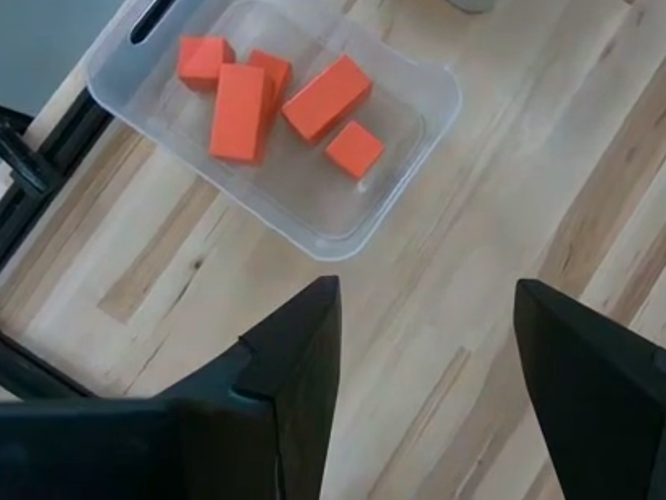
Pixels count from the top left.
breadth of the small red-orange cube at <353, 150> = 31 millimetres
estimated depth of the small red-orange cube at <353, 150> = 359 millimetres
